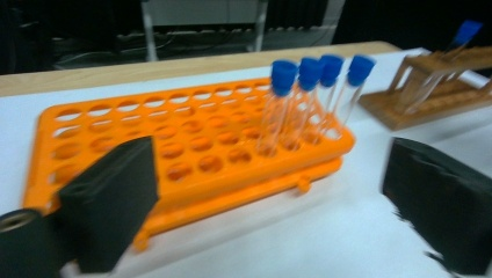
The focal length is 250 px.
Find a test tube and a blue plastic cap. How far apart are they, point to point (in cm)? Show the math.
Test tube: at (284, 67), depth ≈ 15.3 cm
Blue plastic cap: at (332, 60), depth ≈ 17.3 cm
Offset across the image ≈ 3.7 cm
Depth offset = 17.3 − 15.3 = 2.0 cm
Straight-line distance = √(offset across the image² + depth offset²) = √(3.7² + 2.0²) = 4.2 cm
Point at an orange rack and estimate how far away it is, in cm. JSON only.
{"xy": [200, 119], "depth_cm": 21.7}
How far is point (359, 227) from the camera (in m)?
0.210
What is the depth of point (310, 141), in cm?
21.2
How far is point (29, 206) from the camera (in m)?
0.141
